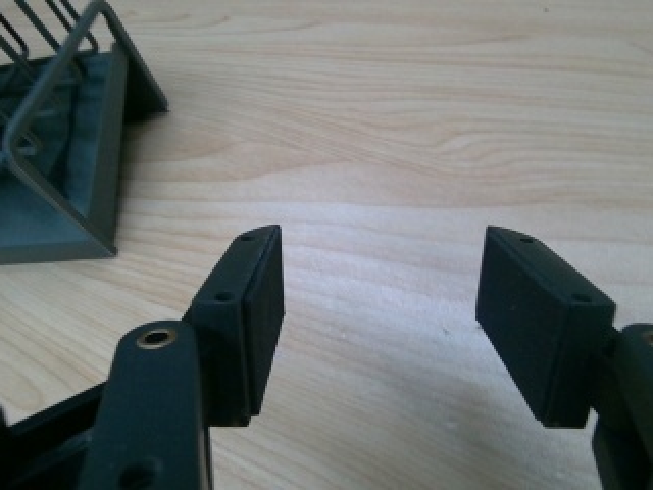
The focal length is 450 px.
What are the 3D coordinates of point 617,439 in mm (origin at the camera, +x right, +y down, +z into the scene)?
(44, 30, 65)

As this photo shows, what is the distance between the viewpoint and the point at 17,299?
191 mm

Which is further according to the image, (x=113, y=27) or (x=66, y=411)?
(x=113, y=27)

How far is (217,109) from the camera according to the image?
0.231 metres

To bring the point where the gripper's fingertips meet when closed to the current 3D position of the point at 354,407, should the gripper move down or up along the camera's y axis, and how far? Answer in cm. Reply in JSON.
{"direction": "down", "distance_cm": 4.3}

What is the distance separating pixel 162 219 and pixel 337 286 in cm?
8.9

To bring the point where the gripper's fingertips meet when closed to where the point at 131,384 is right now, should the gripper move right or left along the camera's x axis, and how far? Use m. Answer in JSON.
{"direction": "left", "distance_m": 0.040}

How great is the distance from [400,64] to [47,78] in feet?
0.490

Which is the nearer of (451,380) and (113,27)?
(451,380)

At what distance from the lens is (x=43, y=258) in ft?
0.639

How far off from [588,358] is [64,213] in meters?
0.173

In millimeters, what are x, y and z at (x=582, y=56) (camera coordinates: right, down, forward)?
(114, -84, 191)

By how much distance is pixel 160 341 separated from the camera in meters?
0.071

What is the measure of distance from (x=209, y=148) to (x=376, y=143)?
0.268 feet

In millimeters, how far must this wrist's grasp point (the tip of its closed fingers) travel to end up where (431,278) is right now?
46

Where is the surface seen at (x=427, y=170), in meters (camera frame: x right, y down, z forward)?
(0.041, -0.030, 0.177)

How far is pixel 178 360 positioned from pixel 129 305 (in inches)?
4.91

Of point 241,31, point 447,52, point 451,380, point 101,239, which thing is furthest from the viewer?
point 241,31

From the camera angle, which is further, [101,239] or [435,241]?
[101,239]

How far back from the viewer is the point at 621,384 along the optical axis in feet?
0.212

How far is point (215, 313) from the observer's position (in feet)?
0.240

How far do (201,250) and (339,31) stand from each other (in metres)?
0.147

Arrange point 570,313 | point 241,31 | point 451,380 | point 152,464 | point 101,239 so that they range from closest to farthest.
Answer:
point 152,464
point 570,313
point 451,380
point 101,239
point 241,31

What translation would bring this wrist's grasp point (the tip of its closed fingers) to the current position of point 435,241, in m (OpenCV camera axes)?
(0.026, -0.008, 0.047)

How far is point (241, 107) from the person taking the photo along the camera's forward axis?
227mm

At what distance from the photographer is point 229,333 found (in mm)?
74

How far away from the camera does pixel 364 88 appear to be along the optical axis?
213mm
